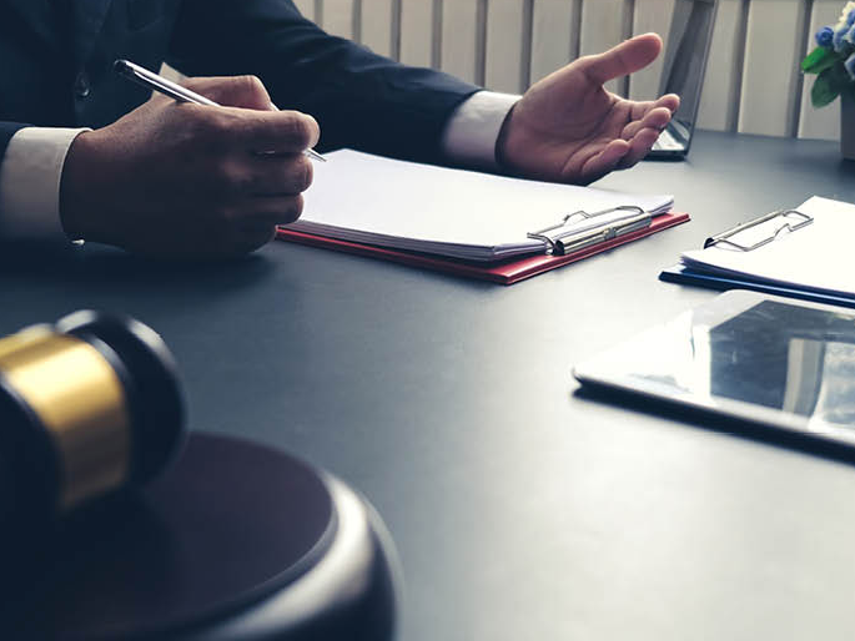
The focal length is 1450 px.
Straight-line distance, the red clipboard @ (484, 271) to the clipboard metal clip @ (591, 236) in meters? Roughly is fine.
0.10
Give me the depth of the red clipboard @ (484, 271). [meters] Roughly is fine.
0.90
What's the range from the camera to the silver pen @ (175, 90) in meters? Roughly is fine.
0.96
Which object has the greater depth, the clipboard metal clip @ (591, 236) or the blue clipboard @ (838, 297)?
clipboard metal clip
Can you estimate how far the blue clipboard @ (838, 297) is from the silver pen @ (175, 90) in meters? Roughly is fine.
0.45
